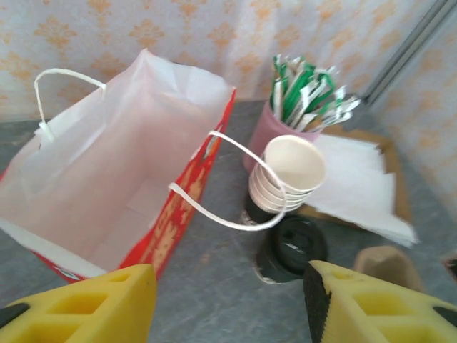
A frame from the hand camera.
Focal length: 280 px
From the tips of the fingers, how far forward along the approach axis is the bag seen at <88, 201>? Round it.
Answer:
Roughly 8 inches.
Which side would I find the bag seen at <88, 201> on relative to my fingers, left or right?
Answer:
Left.
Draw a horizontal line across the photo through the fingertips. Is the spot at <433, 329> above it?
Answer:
No.
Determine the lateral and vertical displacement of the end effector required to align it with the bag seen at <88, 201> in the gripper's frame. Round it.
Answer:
Left 7 inches; down 4 inches.
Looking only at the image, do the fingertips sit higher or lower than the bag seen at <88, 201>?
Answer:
Lower.
